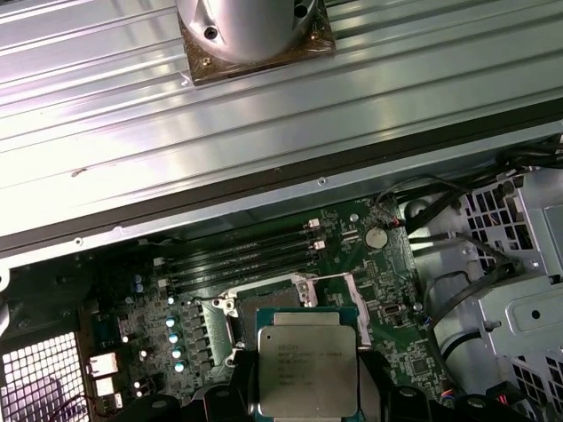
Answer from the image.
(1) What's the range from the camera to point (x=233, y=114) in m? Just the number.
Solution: 0.378
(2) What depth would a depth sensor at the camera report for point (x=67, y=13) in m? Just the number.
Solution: 0.401
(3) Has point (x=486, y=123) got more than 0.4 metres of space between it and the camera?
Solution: No.
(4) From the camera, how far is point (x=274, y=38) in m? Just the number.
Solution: 0.349
